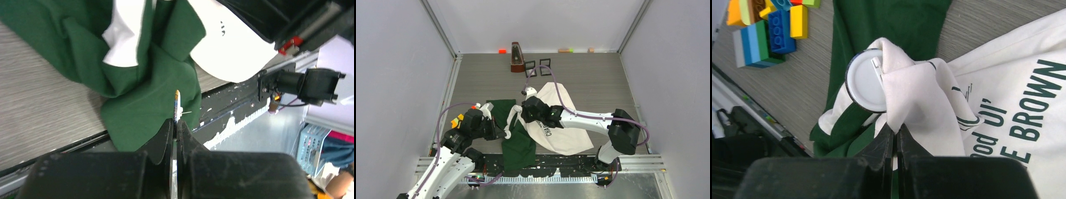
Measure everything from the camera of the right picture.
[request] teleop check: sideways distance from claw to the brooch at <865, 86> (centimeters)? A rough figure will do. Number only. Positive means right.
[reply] -2
